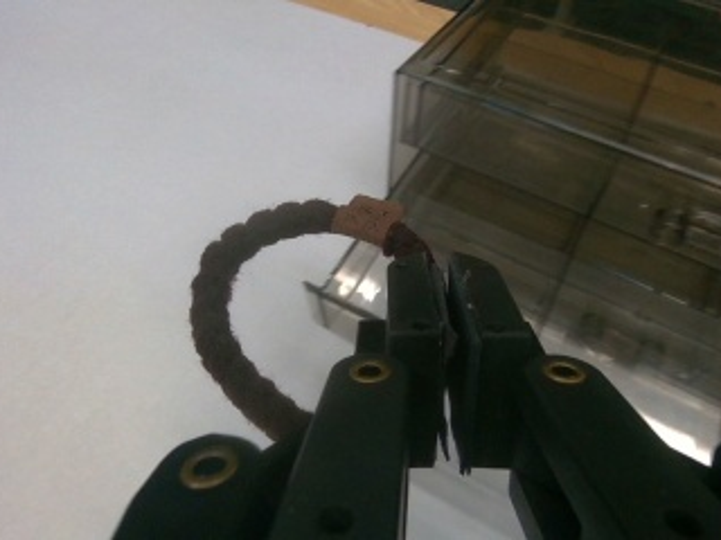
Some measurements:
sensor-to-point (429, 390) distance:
0.08 meters.
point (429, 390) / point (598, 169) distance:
0.12 meters.
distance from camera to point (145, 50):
0.36 meters.
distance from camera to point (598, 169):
0.16 meters.
